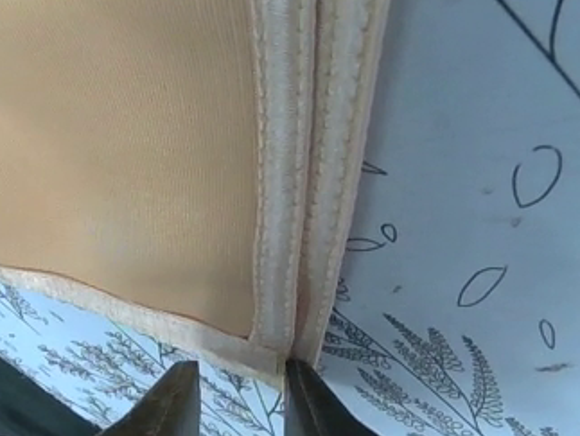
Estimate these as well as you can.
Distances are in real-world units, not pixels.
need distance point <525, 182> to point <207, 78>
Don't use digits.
forty-four millimetres
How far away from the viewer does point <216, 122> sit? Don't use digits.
one hundred three millimetres
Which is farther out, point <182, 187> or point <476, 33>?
point <182, 187>
